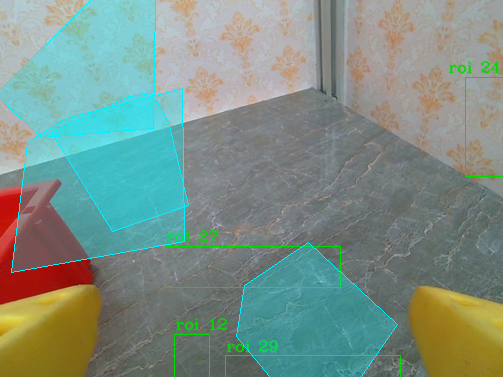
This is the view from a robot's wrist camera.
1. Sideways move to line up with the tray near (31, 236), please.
13.3 cm left.
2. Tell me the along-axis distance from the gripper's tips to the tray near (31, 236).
The tray near (31, 236) is 8.1 cm ahead.
